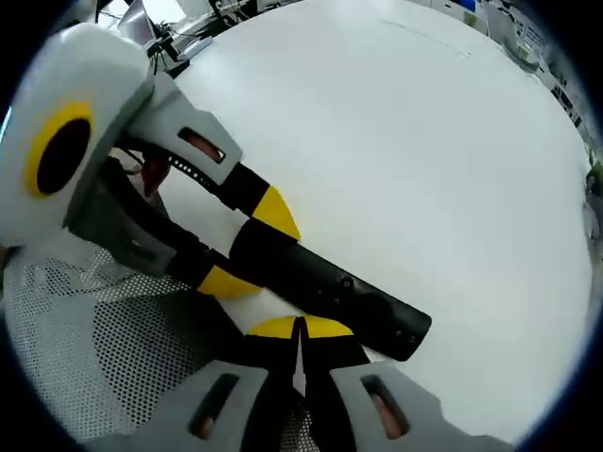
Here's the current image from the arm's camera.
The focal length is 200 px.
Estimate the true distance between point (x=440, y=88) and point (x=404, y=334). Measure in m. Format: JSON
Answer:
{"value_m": 0.273}
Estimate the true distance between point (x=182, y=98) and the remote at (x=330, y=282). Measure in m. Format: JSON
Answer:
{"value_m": 0.129}
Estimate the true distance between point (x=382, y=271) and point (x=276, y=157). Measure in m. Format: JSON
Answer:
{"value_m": 0.129}
